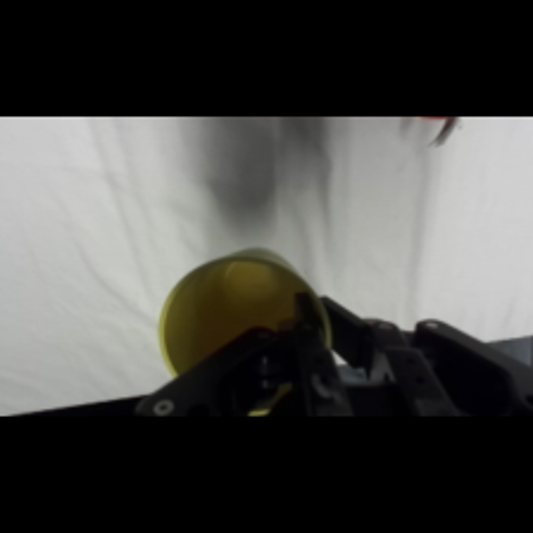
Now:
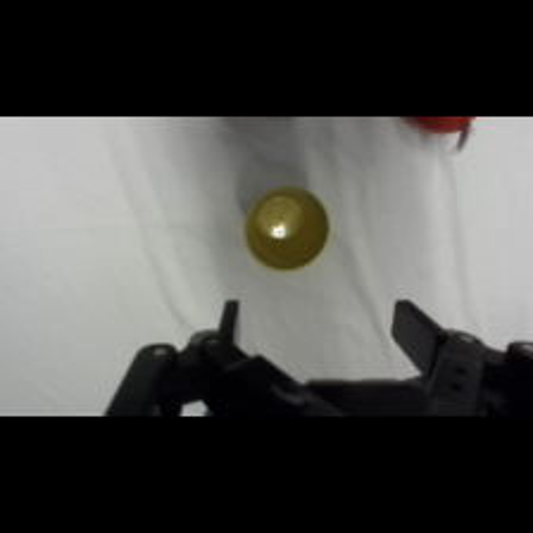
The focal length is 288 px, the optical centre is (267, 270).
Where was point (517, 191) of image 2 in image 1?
[485, 198]
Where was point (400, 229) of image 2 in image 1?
[362, 220]
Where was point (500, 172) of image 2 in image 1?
[475, 175]
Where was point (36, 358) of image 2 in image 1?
out of view
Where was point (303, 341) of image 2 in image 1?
hidden
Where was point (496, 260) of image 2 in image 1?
[447, 264]
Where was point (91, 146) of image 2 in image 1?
out of view
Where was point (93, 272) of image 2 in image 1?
out of view
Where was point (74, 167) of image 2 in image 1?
out of view
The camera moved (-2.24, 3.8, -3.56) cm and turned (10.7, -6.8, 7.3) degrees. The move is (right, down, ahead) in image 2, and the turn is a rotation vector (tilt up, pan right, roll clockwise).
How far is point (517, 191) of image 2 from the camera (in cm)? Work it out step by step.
In image 1: (485, 198)
Lens distortion: small
Without the rotation = (485, 198) rotated by (-10.7, 6.8, -7.3) degrees = (525, 218)
Shift in y = 218 - 191 = 27 px
Pixels from centre = 218 - 270 = -52 px
Depth = (focal length × move down - pixels from centre × move ahead) / shift = (288 × 3.8 - (-52) × (-3.56)) / 27 = (1094.4 - 185.12) / 27 = 909.28 / 27 = 33.7 cm
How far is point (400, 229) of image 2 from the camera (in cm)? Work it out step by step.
In image 1: (362, 220)
Lens distortion: small
Without the rotation = (362, 220) rotated by (-10.7, 6.8, -7.3) degrees = (395, 259)
Shift in y = 259 - 229 = 30 px
Pixels from centre = 259 - 270 = -11 px
Depth = (focal length × move down - pixels from centre × move ahead) / shift = (288 × 3.8 - (-11) × (-3.56)) / 30 = (1094.4 - 39.16) / 30 = 1055.24 / 30 = 35.2 cm
